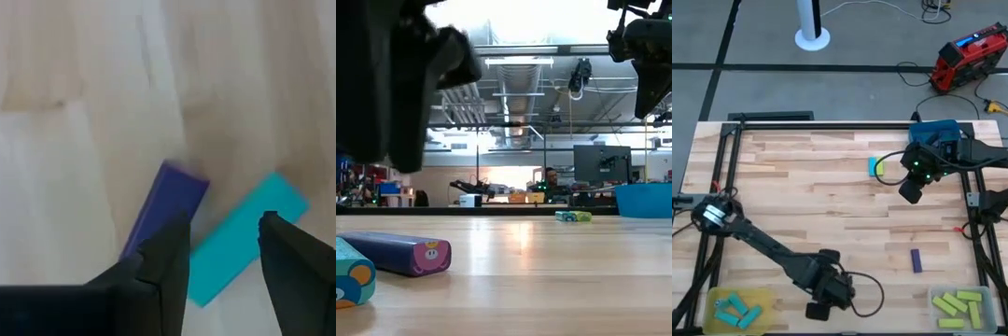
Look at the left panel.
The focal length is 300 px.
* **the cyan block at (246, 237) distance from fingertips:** 4.5cm
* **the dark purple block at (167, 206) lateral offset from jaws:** 2.5cm left
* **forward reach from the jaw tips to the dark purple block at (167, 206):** 3.6cm
